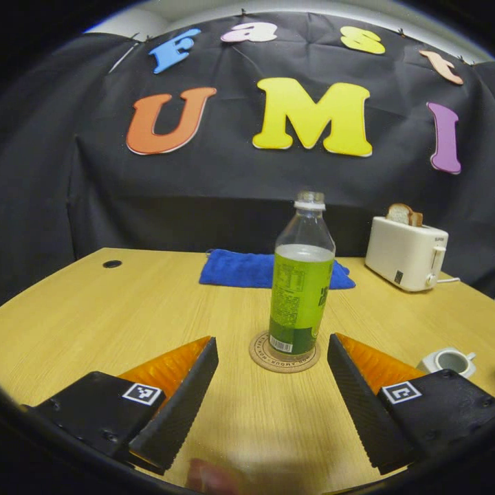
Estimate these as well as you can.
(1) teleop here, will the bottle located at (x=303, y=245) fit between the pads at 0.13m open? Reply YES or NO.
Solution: YES
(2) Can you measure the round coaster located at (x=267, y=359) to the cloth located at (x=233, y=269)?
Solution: 0.283m
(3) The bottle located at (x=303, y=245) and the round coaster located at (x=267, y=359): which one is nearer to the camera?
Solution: the bottle
